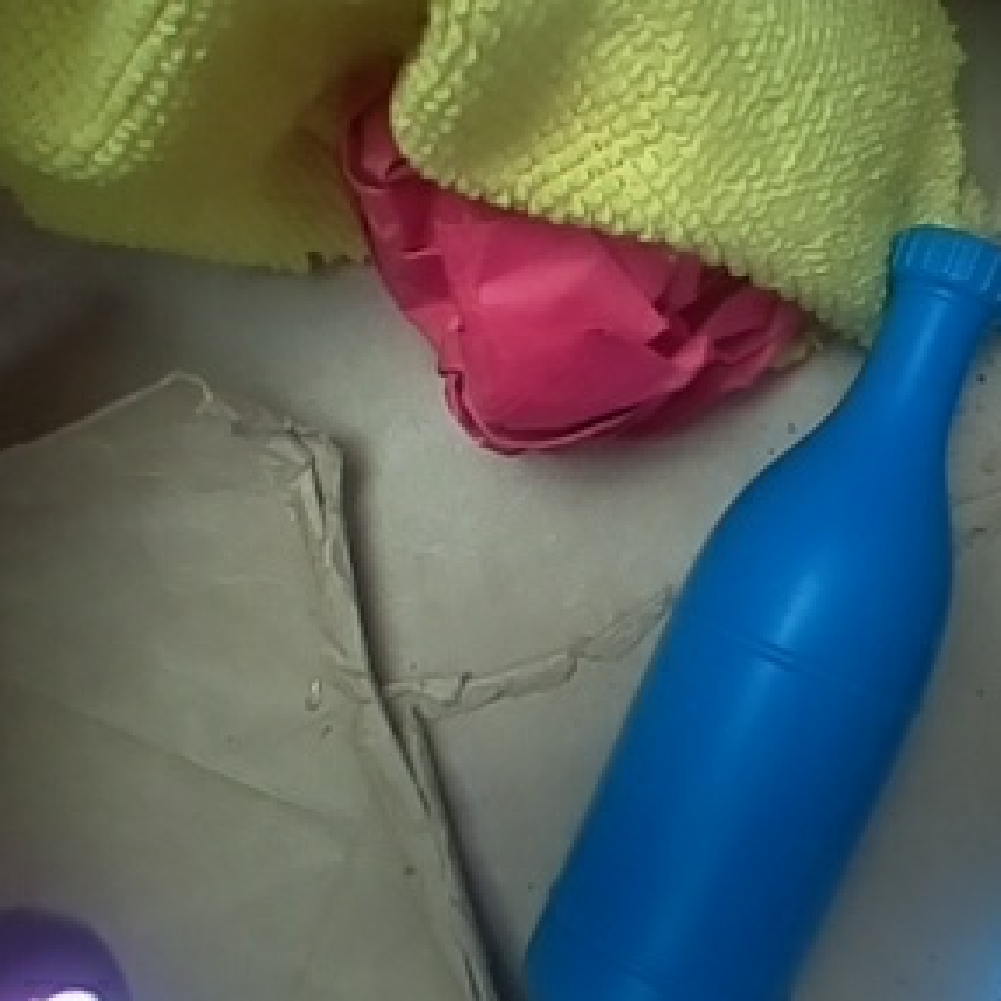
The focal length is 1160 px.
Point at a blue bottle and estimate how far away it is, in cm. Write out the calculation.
Pixel: (768, 705)
Edge pixels: (680, 601), (917, 705)
Apparent span = √((917 − 680)² + (705 − 601)²) = 259 px
Actual span ≈ 3.4 cm
Distance from the camera = focal length × actual span ÷ apparent span = 1160 × 3.4 ÷ 259 = 15.2 cm
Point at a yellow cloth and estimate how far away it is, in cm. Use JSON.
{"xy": [519, 1], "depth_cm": 9.8}
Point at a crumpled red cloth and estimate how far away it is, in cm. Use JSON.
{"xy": [554, 295], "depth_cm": 13.2}
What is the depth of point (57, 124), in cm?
11.7
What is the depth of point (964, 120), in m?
0.163
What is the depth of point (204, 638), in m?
0.186
